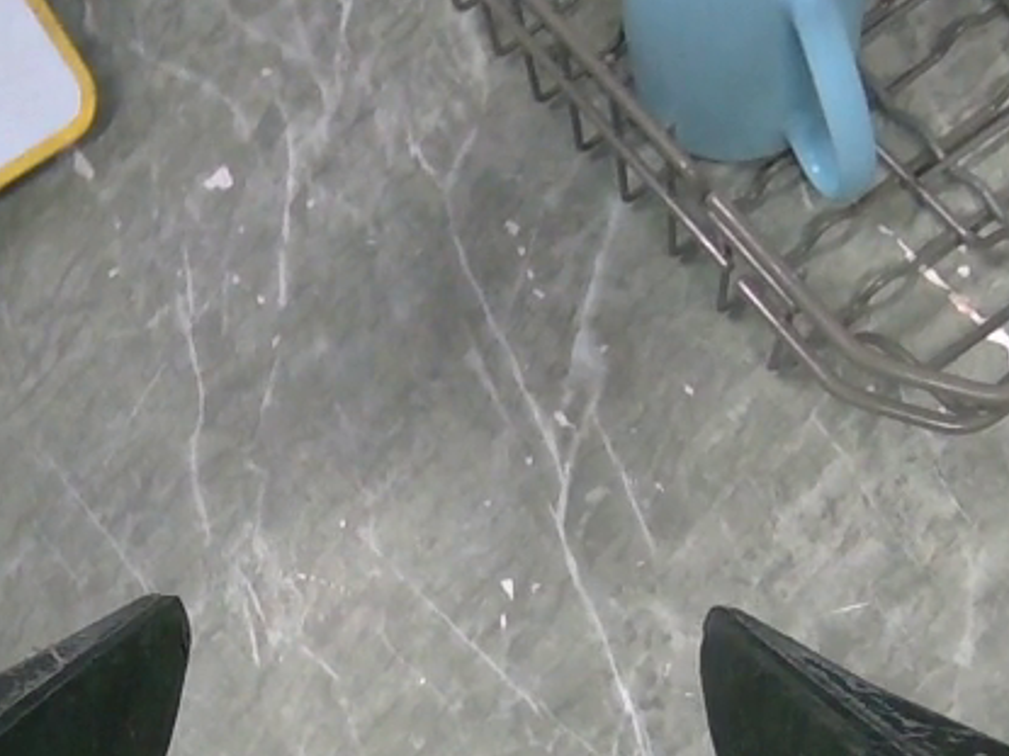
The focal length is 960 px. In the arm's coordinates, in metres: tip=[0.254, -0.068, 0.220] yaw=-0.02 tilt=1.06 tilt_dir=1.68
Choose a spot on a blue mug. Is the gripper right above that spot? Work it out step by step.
Blue mug: pixel (747, 6)
Where the gripper would land: (587, 656)
Gap right in the image ≈ 0.060 m
Gap up in the image ≈ 0.187 m
Image right, in the arm's axes = (cos(yaw), sin(yaw)) = (cos(-0.02), sin(-0.02)) = (1.000, -0.020)
Image up, in the arm's axes = (-sin(yaw), cos(yaw)) = (0.020, 1.000)
Move = gap right * image right + gap up * image up = 0.060 * (1.000, -0.020) + 0.187 * (0.020, 1.000) = (0.064, 0.186) m
New position = tip + move = (0.254, -0.068) + (0.064, 0.186) = (0.318, 0.118) m
Distance to move = sqrt(0.064^2 + 0.186^2) = 0.197 m
Lined up (within 0.02 m)? 0.197 >= 0.02, so no
